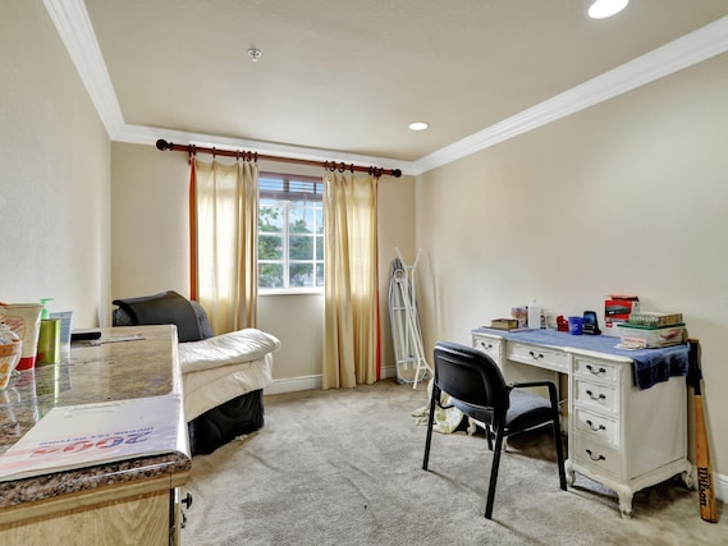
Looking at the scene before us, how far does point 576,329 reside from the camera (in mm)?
2558

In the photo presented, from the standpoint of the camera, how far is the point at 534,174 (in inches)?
121

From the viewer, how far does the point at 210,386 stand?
267 cm

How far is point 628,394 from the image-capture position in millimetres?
1888

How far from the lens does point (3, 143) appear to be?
131 centimetres

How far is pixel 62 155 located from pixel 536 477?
2.97m

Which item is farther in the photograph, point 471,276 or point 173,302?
point 471,276

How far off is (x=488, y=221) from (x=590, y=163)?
1039mm

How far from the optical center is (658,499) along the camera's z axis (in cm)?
199

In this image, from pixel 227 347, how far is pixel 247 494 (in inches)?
41.1

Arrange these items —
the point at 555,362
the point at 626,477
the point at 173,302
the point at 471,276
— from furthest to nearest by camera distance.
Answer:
the point at 471,276, the point at 173,302, the point at 555,362, the point at 626,477

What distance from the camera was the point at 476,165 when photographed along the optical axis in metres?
3.67

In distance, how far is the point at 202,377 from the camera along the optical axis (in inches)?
104

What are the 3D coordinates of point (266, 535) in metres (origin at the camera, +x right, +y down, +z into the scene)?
(-0.43, 1.18, 1.82)

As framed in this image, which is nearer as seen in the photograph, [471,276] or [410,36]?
[410,36]

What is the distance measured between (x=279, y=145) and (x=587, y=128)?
105 inches

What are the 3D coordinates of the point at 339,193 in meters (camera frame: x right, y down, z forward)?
(-0.24, -0.81, 4.12)

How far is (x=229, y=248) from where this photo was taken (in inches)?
147

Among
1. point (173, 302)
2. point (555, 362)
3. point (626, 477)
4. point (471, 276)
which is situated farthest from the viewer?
point (471, 276)

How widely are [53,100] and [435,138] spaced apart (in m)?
2.80

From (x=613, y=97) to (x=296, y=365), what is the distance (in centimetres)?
343

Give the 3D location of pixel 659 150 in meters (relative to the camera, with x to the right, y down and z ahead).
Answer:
(1.71, -0.71, 2.24)

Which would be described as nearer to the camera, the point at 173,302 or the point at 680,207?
the point at 680,207
